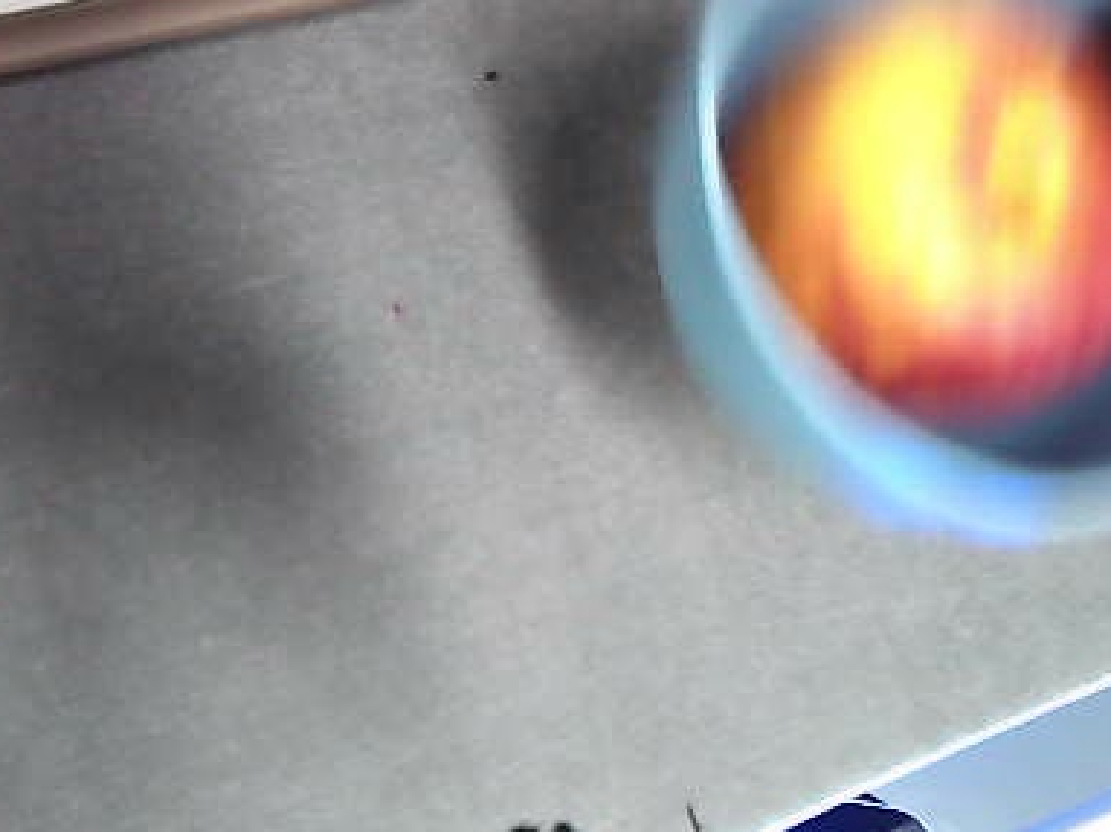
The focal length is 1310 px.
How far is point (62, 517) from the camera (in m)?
0.286
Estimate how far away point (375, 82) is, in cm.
32.3
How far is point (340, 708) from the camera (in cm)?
29.2
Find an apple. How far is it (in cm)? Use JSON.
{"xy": [941, 178], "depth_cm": 25.6}
